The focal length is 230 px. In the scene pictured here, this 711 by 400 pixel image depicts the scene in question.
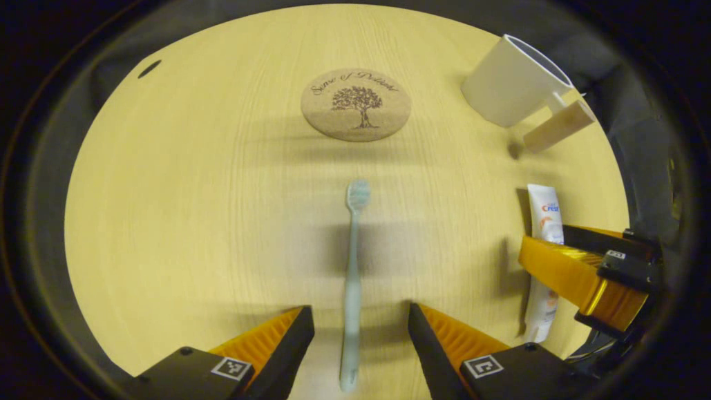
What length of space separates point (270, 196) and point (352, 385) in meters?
0.182

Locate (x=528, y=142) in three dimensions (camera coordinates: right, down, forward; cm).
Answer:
(16.3, -6.8, 15.7)

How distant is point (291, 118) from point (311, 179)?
0.212 feet

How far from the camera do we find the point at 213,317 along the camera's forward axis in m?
0.124

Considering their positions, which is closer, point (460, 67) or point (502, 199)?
point (502, 199)

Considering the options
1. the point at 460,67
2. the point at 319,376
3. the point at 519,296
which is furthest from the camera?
the point at 460,67

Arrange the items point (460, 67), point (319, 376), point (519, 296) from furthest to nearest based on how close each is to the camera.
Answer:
point (460, 67) → point (519, 296) → point (319, 376)

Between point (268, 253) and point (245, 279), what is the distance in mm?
29

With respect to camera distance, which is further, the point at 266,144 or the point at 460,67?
the point at 460,67

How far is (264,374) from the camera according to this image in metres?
0.060

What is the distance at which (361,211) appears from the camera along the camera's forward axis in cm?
15.5

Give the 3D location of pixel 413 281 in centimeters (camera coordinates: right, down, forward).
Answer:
(4.2, 6.6, 14.6)

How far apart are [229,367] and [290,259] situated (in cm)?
9.4

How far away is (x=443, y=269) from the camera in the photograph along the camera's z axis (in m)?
0.150

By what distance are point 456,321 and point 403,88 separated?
0.720 ft

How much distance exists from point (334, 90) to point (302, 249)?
0.503 feet

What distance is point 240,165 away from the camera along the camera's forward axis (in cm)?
15.5

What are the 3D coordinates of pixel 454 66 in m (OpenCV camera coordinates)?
(0.118, -0.192, 0.206)

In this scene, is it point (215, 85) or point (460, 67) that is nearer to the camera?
point (215, 85)

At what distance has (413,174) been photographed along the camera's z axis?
16.5 cm

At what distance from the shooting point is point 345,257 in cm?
14.7

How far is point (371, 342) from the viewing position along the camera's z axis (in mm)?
132

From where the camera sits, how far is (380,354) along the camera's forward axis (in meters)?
0.130
